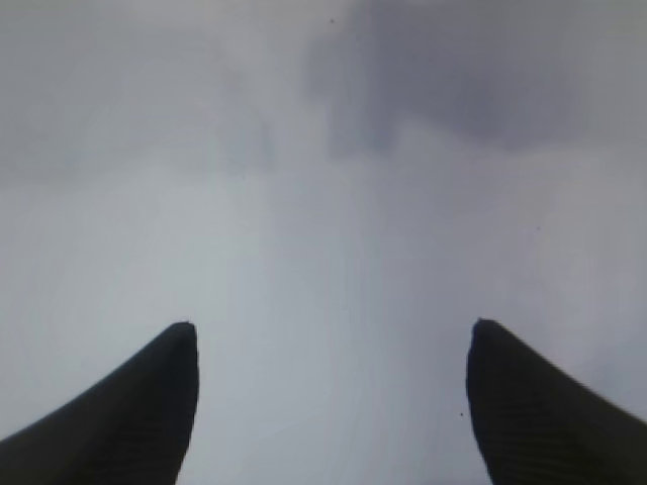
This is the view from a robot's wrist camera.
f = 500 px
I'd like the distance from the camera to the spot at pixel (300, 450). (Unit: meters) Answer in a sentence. In camera coordinates, the spot at pixel (300, 450) has a depth of 0.250 m.
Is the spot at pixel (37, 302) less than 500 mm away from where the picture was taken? yes
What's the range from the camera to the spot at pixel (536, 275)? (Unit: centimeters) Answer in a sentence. The distance from the camera to the spot at pixel (536, 275) is 23.4 cm.
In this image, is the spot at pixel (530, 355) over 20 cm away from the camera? no
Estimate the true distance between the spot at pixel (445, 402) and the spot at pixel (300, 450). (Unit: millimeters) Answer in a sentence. A straight line from the spot at pixel (445, 402) to the spot at pixel (300, 450) would be 76 mm long.
